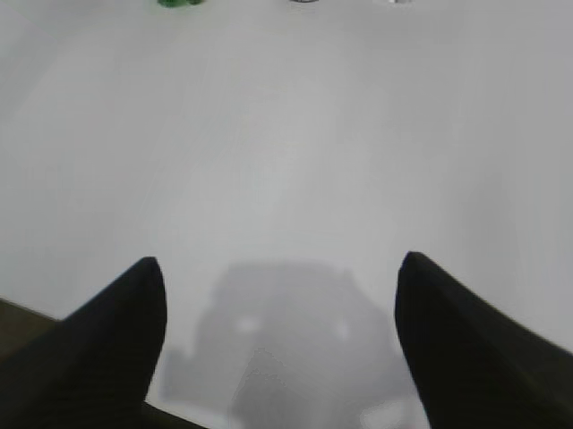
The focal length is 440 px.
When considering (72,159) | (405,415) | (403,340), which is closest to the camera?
(403,340)

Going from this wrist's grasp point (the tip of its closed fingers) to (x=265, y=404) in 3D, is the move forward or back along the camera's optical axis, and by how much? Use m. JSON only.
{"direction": "forward", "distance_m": 0.081}

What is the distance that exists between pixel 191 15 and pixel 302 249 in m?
0.21

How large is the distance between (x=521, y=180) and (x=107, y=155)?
25.0 cm

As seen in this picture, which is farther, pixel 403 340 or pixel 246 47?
pixel 246 47

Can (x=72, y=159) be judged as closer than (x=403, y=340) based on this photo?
No

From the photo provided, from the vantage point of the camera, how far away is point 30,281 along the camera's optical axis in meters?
0.23

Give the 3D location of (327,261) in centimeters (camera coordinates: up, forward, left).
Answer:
(-3.4, 23.7, -2.1)

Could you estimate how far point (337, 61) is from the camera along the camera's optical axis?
12.28 inches

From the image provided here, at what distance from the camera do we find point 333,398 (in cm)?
20.4

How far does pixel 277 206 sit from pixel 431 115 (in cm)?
12.0

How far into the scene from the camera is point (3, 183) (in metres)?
0.26

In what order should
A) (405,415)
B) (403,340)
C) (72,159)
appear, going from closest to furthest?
(403,340), (405,415), (72,159)

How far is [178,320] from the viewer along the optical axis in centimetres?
22.1

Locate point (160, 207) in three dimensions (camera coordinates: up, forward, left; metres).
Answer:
(-0.005, 0.252, 0.073)

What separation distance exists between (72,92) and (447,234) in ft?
0.83

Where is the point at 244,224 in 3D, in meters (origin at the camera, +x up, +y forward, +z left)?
(-0.015, 0.247, 0.025)

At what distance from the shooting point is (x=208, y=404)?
20.2 cm

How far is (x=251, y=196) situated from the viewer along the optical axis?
0.843ft

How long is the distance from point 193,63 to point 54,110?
0.315 ft

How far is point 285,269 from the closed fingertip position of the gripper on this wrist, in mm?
114

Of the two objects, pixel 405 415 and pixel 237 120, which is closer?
pixel 405 415

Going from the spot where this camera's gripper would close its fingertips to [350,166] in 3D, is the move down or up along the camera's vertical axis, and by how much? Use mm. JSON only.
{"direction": "up", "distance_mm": 45}

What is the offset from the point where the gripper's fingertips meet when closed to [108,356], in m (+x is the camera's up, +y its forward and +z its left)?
(-0.005, -0.035, 0.034)

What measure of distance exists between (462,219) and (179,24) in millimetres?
242

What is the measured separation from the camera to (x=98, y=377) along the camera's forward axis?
0.265 ft

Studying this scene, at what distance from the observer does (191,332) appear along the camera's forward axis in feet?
0.71
